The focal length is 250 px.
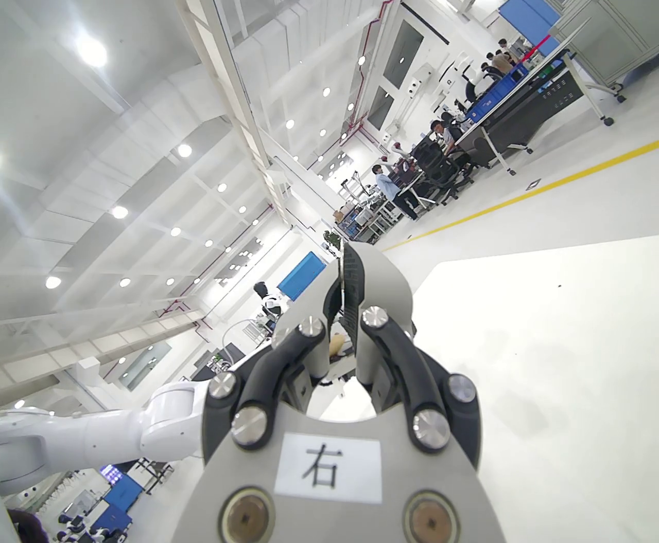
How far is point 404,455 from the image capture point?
0.181 feet

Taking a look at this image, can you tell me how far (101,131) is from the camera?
2.636 m

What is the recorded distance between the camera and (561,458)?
18.5cm

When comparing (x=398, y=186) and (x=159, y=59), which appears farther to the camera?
(x=398, y=186)

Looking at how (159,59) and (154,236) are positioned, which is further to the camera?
(154,236)

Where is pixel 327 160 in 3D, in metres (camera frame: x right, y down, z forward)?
(0.066, -2.396, 6.396)

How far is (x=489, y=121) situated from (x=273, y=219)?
526.6cm

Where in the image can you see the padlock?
(335, 343)

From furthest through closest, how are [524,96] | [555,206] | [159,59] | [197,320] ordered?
[197,320], [159,59], [524,96], [555,206]

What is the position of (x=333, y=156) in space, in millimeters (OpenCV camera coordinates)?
(240, -2500, 6424)

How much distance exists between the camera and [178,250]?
5147mm

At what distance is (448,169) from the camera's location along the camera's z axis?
347.6 centimetres

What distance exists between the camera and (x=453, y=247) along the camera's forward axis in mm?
2402

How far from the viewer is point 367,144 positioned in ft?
21.478

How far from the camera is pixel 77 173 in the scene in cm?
262.7

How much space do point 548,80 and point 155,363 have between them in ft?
25.131

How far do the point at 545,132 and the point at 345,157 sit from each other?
4596 mm

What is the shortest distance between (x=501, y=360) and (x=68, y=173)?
3935 mm
